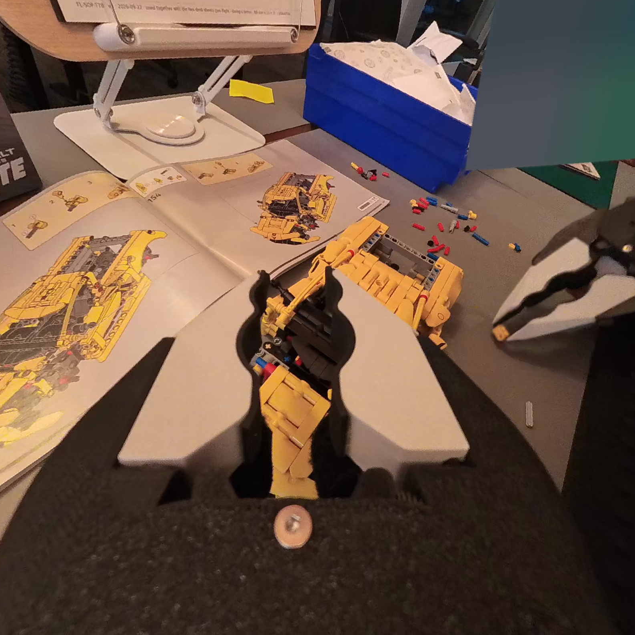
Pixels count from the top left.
The camera is separated from the instruction booklet at column 96, row 284 by 0.23 meters.
From where the picture was taken, the yellow toy car at column 386, row 280 is about 0.24 meters away.
distance from the instruction booklet at column 96, row 284 to the yellow toy car at column 386, row 280 is roughly 0.22 meters
In camera coordinates, the blue bin at column 382, row 126 has a depth of 0.47 meters.
Seen from the camera, the grey table at column 499, row 384 lies at a depth of 0.30 meters.
The Euclidean distance from the grey table at column 499, row 384 to point column 75, row 409 measures 0.33 meters.
Point column 266, row 501 and the blue bin at column 382, row 126 sit about 0.53 meters from each other.
Comparing point column 107, row 76 and point column 443, row 401, the smaller distance from the camera belongs to point column 443, row 401.
